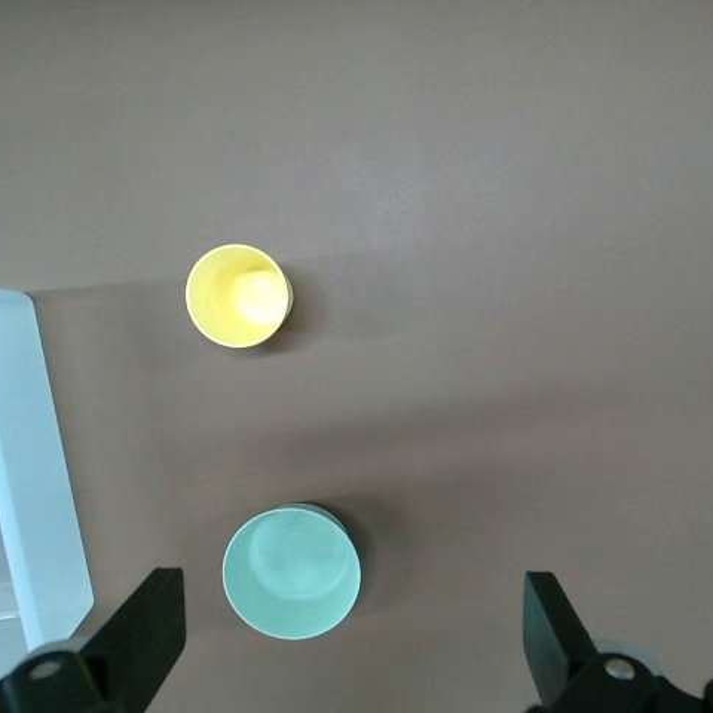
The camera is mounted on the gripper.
Operator: Should a rope on the yellow cup be pulled leftwards to centre it in the frame?
Robot: No.
Operator: If this photo were flipped vertically, which side would the yellow cup be on, left or right?
Robot: Left.
